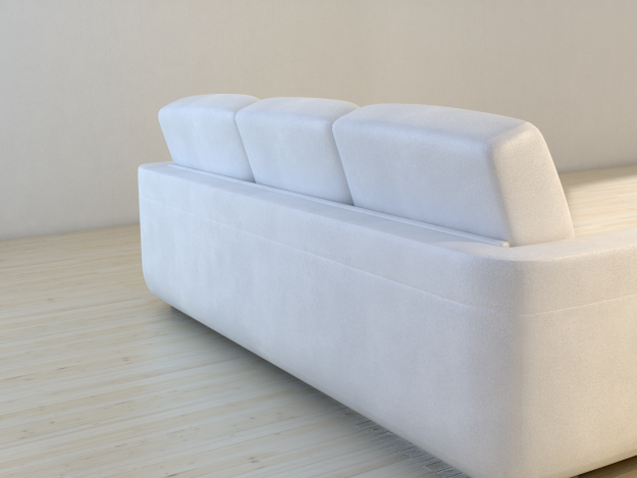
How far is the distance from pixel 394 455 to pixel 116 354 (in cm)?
118

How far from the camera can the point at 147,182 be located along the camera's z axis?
342 cm

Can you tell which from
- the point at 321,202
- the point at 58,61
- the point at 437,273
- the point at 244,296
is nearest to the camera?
the point at 437,273

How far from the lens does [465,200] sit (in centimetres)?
206

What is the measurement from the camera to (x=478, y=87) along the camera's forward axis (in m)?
6.70

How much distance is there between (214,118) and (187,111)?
0.22m

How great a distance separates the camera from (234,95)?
3.10 metres

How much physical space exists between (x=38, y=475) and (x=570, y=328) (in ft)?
4.24

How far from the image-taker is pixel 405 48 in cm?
629

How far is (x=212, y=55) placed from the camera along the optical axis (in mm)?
5518

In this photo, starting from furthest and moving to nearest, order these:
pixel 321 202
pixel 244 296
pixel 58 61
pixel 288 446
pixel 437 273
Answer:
1. pixel 58 61
2. pixel 244 296
3. pixel 321 202
4. pixel 288 446
5. pixel 437 273

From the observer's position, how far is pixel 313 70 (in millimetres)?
5923

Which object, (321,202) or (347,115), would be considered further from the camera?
(321,202)

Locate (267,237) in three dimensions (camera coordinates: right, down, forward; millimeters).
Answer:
(-150, -4, 2652)

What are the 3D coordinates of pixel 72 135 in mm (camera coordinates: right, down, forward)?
(-1415, -598, 5134)

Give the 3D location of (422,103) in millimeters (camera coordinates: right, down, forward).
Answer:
(743, -971, 6451)

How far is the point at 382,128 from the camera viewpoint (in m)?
2.23

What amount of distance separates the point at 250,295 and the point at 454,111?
3.16ft

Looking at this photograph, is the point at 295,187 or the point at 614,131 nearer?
the point at 295,187

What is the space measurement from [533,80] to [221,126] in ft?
14.9

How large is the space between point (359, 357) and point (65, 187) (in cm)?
331

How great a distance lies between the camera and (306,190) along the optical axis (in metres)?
2.68
